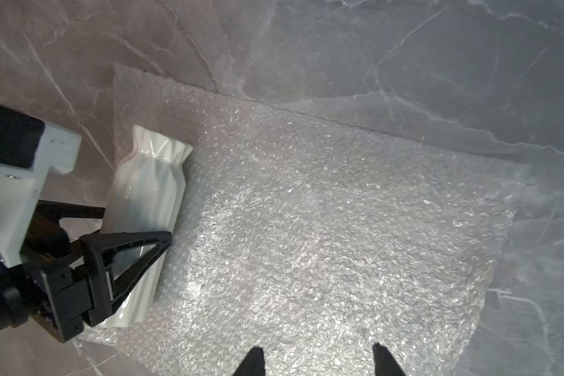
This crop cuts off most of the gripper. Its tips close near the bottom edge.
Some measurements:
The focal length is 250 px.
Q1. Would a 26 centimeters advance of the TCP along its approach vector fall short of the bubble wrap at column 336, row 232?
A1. No

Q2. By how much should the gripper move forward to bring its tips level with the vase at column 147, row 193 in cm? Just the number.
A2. 16.4

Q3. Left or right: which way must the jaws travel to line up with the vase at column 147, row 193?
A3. left

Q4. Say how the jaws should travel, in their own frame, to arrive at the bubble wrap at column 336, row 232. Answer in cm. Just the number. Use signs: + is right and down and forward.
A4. 1.5, 2.6, 13.9

